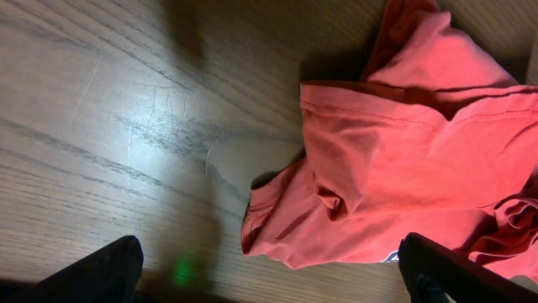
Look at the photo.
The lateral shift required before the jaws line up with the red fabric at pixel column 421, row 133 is 11.0 cm to the right.
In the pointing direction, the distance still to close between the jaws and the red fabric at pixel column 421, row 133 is 11.3 cm.
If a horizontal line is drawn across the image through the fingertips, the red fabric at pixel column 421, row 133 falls above it.
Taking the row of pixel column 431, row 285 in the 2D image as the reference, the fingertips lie above it.
